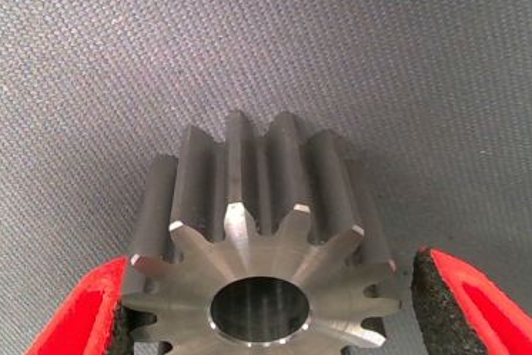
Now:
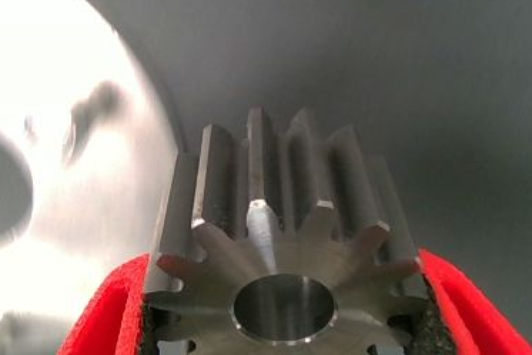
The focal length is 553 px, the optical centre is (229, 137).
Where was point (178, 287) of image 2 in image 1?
on the gripper
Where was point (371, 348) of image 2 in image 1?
on the gripper
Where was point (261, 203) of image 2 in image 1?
moved
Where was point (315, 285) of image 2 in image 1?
on the gripper
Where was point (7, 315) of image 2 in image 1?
out of view
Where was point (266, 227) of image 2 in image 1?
moved
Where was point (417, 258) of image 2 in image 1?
on the gripper
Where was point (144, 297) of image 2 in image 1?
on the gripper
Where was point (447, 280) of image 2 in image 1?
on the gripper
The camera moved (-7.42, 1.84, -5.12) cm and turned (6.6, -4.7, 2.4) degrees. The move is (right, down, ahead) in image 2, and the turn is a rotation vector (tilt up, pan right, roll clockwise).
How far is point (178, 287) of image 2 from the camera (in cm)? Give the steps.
Same point in image 1: it moves with the camera, so can't triangulate
Depth by eye ≈ 7.9 cm
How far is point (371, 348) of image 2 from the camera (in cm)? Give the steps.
Same point in image 1: it moves with the camera, so can't triangulate
Depth by eye ≈ 8.9 cm
